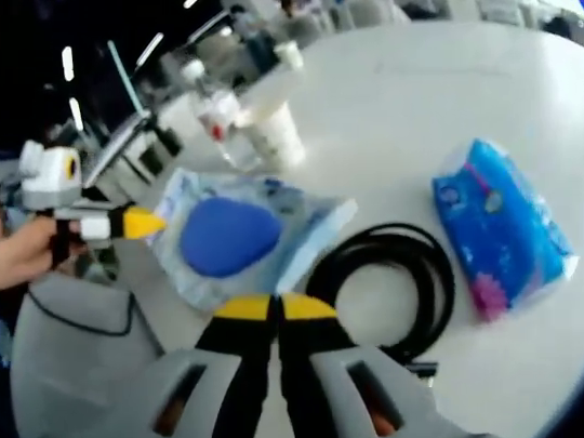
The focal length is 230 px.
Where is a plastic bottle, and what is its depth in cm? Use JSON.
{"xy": [215, 107], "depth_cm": 27.4}
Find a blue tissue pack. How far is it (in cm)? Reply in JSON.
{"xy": [201, 263], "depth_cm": 17.9}
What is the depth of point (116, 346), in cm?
19.5
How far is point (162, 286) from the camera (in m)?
0.257
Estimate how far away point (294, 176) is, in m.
0.284
